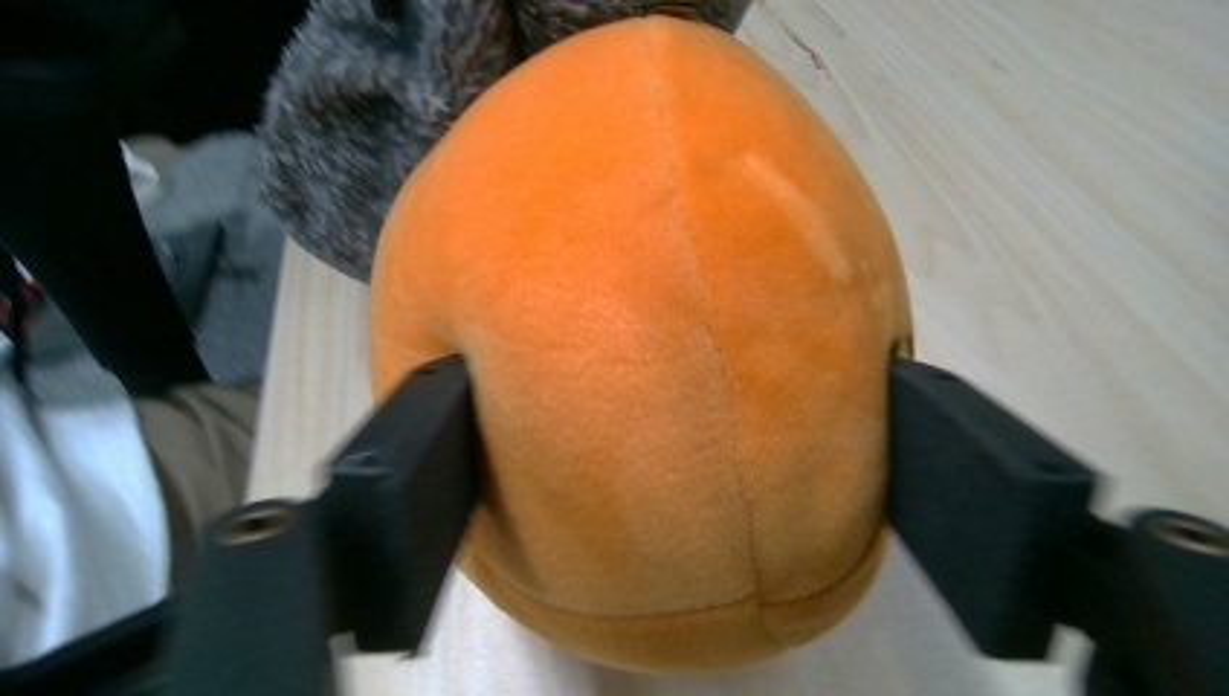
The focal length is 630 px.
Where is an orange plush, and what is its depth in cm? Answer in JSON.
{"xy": [639, 250], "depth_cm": 7.9}
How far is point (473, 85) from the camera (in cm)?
12.5
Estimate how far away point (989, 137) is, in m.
0.273
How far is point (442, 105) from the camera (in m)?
0.126
